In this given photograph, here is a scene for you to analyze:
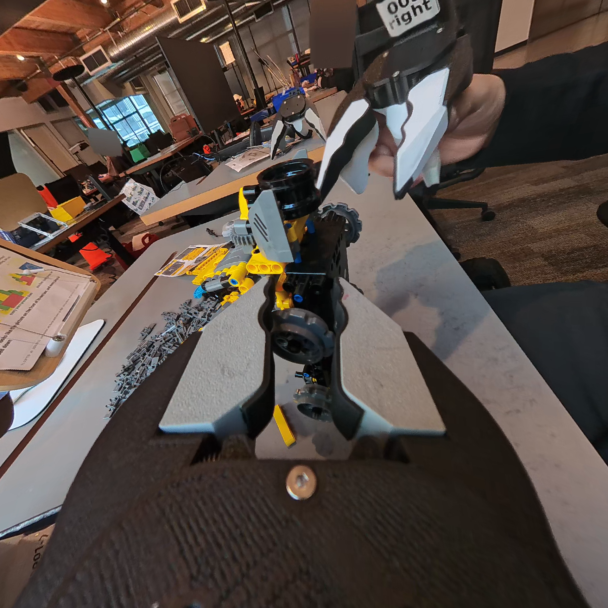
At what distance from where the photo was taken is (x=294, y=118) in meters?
0.693

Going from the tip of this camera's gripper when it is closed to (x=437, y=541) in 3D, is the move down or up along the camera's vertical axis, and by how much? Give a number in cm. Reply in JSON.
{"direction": "down", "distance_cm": 5.5}

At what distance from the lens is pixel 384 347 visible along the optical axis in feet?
0.283

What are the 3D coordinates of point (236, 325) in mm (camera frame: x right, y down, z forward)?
(-25, 8, 96)

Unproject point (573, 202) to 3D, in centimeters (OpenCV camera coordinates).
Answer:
(134.7, -50.7, 127.5)

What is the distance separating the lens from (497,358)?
213mm

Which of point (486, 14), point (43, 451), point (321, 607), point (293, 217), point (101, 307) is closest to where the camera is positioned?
point (321, 607)

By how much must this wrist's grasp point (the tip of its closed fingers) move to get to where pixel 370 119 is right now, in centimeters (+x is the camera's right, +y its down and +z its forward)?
(5.6, -13.9, 6.1)

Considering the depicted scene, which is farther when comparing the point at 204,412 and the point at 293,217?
the point at 293,217

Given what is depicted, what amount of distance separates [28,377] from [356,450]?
1.430ft

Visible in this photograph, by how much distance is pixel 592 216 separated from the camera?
3.833 feet

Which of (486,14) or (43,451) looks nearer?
(43,451)

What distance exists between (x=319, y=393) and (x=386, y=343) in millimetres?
79

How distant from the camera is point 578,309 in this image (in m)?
0.306

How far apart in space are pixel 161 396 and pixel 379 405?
2.34 inches

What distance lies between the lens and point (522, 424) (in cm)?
17.7

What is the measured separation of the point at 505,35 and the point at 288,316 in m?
6.535

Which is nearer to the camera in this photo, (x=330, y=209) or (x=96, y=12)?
(x=330, y=209)

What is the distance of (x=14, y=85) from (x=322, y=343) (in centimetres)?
854.9

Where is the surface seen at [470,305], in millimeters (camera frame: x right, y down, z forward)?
(169, 2, 259)

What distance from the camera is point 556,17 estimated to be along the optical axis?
12.498 ft

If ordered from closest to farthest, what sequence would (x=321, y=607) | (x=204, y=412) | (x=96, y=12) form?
(x=321, y=607) → (x=204, y=412) → (x=96, y=12)

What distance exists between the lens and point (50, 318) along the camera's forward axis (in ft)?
1.280

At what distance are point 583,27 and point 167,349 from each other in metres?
6.541

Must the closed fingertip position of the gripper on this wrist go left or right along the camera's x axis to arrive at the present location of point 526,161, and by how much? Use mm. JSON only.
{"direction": "right", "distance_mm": 253}

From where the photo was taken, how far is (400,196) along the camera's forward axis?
0.165 meters

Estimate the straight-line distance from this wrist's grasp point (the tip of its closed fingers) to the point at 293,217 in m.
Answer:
0.038
